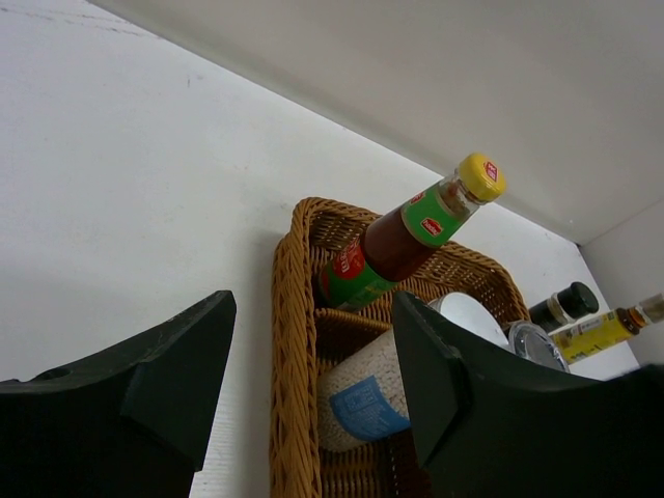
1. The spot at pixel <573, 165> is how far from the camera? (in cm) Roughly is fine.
70 cm
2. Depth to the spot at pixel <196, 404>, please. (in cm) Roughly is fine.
11 cm
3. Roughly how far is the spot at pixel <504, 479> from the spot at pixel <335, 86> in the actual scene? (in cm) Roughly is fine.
59 cm
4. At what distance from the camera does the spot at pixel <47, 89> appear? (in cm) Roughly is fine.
36 cm
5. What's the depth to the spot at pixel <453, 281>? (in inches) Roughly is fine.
19 in
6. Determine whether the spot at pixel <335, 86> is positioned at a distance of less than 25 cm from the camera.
no
